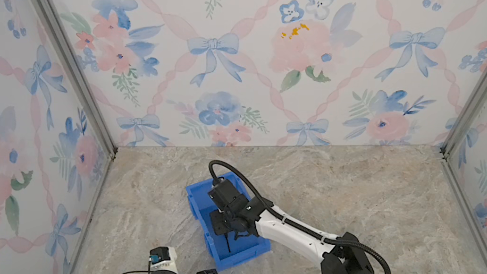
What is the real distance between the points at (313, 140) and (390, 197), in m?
0.326
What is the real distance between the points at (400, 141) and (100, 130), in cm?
102.7
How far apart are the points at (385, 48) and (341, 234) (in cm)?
53.2
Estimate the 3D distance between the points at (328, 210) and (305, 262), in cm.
19.2
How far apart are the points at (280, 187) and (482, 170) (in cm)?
61.9
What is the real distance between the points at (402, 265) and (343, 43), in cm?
62.9
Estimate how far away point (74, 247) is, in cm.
104.3
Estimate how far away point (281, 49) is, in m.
0.981
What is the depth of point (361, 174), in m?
1.159
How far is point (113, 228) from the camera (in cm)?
103.2
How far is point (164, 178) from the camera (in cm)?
114.8
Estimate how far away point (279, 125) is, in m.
1.189
